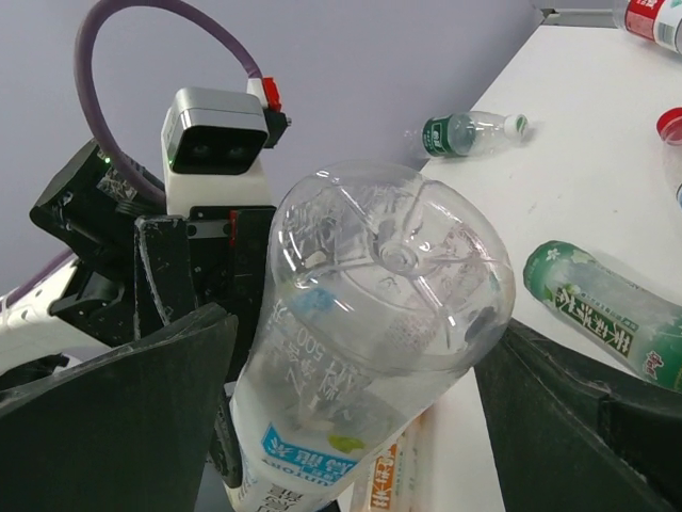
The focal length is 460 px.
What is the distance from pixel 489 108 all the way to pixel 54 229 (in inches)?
25.52

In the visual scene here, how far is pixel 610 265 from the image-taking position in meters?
0.452

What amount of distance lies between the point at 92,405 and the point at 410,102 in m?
0.780

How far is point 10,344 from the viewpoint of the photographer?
0.395 metres

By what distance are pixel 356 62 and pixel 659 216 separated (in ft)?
1.600

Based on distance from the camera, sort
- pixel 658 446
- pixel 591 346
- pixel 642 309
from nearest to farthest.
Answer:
pixel 658 446 → pixel 642 309 → pixel 591 346

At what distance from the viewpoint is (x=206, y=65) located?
0.653m

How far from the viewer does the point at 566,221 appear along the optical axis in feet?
1.695

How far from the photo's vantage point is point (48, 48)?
0.598m

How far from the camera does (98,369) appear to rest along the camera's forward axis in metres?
0.088

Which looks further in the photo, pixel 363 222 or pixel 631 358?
pixel 631 358

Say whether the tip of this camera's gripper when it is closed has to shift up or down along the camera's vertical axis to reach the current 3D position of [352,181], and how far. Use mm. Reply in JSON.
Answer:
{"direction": "up", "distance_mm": 36}

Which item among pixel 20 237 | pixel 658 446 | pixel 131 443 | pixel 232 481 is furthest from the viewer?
pixel 20 237

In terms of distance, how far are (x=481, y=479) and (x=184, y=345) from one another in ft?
1.425

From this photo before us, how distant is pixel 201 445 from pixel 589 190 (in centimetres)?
52.7

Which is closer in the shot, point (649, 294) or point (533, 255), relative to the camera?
point (649, 294)

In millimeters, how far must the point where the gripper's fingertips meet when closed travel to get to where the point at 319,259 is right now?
46

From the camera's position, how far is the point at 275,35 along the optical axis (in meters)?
0.673

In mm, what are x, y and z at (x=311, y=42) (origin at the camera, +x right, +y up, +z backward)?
(-44, 322, -692)

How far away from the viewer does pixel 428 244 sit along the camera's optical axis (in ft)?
0.365

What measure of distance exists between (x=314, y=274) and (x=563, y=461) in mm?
61

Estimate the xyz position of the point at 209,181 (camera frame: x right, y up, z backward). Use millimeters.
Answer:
(-69, 39, -245)

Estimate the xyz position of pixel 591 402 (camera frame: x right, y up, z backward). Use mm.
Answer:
(38, -22, -68)

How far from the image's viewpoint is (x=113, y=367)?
0.090 meters

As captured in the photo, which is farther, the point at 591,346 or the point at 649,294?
the point at 591,346

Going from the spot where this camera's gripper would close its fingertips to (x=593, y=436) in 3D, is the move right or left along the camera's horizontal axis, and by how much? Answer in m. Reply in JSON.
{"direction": "right", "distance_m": 0.031}

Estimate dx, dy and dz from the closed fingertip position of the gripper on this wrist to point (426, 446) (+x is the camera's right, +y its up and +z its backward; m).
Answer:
(0.094, -0.197, -0.365)
